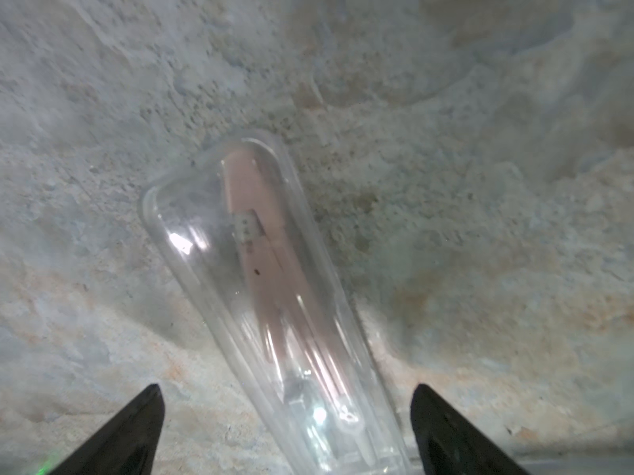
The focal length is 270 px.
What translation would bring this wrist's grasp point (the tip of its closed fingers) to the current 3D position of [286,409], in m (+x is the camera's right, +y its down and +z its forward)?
(-0.003, 0.021, 0.025)

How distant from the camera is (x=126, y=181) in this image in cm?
8.4

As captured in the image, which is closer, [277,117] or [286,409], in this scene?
[277,117]

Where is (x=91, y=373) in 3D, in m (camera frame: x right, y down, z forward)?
(-0.105, 0.060, 0.112)

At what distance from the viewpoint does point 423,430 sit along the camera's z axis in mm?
89

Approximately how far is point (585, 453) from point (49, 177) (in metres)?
0.238

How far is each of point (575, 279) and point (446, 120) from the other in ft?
0.226

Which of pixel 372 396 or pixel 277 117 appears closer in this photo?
pixel 277 117

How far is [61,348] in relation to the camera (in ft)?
0.352

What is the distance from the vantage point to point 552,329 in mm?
106

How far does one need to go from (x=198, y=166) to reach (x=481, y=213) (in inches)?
3.60

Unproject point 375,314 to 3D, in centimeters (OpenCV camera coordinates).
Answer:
(2.1, 2.7, 10.2)

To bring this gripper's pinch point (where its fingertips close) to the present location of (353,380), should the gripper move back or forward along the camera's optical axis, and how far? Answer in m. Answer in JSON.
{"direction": "forward", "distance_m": 0.018}

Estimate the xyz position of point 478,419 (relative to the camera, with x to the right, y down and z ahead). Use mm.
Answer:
(67, 72, 120)

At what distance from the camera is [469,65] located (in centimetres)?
7.8

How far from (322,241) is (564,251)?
7.8 cm

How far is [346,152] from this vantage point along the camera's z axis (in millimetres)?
83

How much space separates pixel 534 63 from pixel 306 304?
3.65 inches

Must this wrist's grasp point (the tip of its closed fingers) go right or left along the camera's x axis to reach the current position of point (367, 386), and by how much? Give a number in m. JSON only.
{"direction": "right", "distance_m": 0.031}

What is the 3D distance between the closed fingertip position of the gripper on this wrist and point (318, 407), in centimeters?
3.2

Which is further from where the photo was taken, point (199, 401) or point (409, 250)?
point (199, 401)

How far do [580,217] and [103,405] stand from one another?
0.206m

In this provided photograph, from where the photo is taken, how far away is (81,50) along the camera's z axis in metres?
0.072

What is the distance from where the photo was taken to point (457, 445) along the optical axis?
0.237ft

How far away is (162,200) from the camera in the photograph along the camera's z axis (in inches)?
3.41
